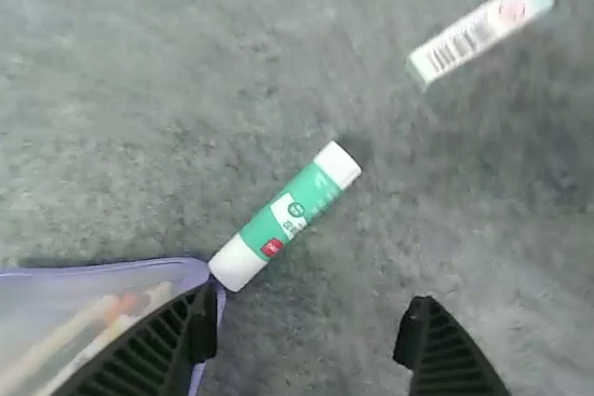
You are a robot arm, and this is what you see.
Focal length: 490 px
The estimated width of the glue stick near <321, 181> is 1.9 cm.
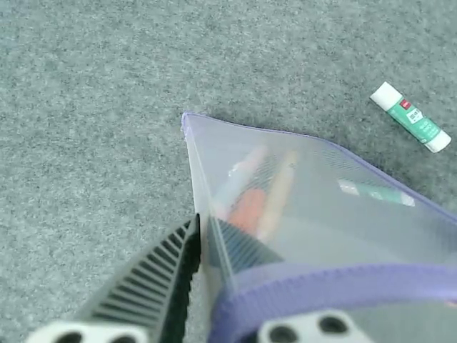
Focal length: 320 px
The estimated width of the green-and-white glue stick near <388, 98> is 2.0 cm.
